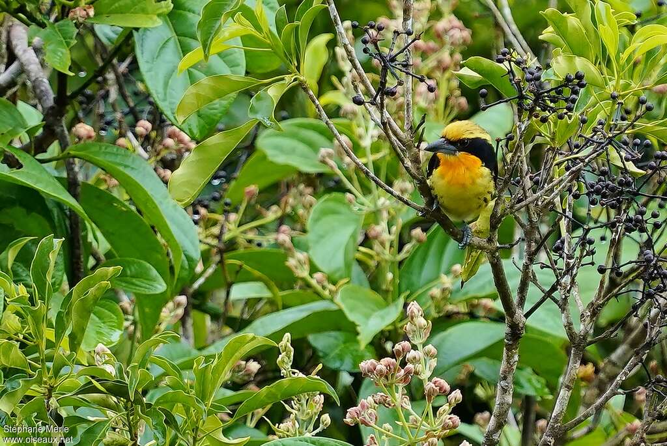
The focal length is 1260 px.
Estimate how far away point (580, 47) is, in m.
0.636
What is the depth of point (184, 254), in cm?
74.4
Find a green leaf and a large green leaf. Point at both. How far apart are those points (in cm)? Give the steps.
Green leaf: at (294, 323), depth ≈ 81.4 cm
Large green leaf: at (129, 244), depth ≈ 74.0 cm
Offset in the image plane ≈ 10.9 cm
Depth offset = 81.4 − 74.0 = 7.4 cm
Straight-line distance = √(offset in the image plane² + depth offset²) = √(10.9² + 7.4²) = 13.2 cm
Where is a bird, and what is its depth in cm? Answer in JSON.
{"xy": [463, 172], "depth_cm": 84.3}
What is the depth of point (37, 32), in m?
0.690
